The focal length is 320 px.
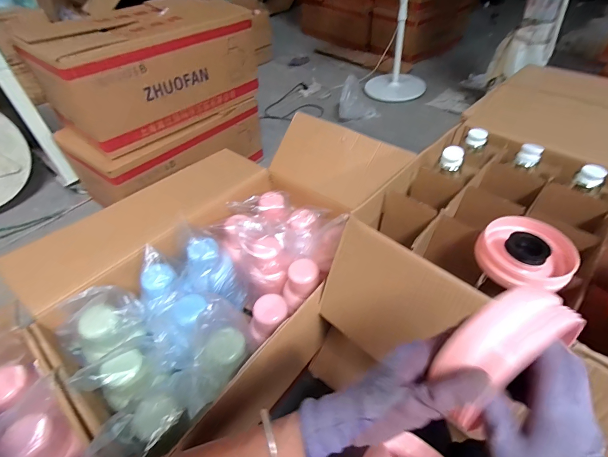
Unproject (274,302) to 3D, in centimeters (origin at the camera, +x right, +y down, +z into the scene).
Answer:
(-6.8, 16.9, 73.8)

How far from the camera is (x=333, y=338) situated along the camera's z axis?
81.6 centimetres

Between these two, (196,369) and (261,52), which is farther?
(261,52)

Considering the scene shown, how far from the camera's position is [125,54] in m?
1.02

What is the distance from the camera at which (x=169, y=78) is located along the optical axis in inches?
43.65

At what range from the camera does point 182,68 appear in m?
1.13

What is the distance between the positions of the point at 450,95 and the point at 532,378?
2222 mm

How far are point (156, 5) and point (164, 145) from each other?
53.3 centimetres

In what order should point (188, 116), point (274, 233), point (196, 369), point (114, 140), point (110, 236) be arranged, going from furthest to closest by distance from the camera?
point (188, 116), point (114, 140), point (110, 236), point (274, 233), point (196, 369)

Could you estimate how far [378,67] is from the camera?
7.354 ft

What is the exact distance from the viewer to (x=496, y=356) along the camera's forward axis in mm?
223

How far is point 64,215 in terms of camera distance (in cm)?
146.3

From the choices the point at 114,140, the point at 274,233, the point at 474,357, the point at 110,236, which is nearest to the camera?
the point at 474,357

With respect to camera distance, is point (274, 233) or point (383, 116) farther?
point (383, 116)

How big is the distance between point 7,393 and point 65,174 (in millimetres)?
1080

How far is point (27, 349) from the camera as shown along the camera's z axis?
2.213ft

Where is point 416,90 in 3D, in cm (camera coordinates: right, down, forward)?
(73.0, -89.3, 208.6)

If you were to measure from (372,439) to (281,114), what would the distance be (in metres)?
2.02

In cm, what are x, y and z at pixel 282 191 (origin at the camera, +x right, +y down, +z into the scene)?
(-6.8, -11.8, 102.5)

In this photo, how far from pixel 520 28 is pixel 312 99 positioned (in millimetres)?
1204

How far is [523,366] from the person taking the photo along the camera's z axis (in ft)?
0.71

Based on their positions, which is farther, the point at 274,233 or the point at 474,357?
the point at 274,233

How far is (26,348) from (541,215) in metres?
1.14
